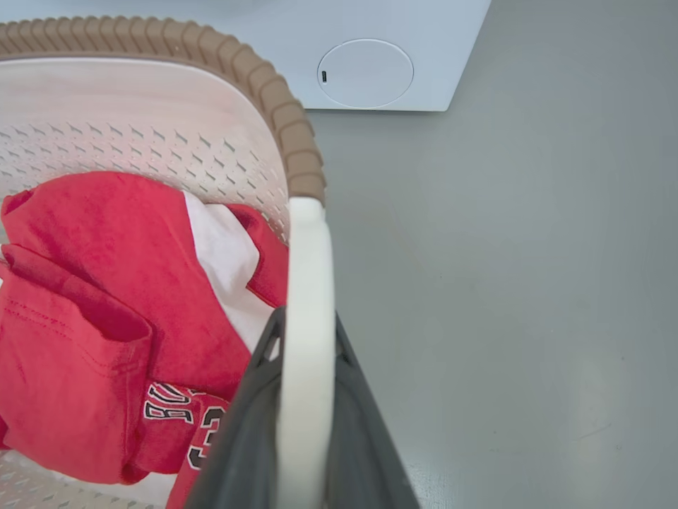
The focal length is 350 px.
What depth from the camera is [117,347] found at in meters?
0.140

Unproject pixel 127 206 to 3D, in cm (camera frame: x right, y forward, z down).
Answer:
(-11.0, 16.7, -2.5)

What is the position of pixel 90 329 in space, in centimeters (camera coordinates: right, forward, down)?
(-11.1, 14.1, 3.4)

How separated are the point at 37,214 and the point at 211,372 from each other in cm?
12.6

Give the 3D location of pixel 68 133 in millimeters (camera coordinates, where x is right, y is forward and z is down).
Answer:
(-121, 138, -54)

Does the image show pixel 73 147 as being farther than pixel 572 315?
No

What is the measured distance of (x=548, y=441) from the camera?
0.203m

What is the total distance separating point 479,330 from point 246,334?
138mm

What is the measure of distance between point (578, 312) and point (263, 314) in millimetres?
183

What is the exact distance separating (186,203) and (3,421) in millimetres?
158

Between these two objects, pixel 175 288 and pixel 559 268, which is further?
pixel 559 268

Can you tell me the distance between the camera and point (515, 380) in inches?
8.20

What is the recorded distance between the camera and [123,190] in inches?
6.61

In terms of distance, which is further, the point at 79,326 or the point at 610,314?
the point at 610,314

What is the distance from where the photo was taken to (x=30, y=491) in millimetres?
170

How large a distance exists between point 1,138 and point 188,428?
0.545 ft

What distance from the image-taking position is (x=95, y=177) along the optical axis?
16.7cm

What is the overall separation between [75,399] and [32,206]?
0.103m

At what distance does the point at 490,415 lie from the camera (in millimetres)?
205

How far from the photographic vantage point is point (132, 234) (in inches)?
6.53

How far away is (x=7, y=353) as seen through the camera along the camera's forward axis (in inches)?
5.58
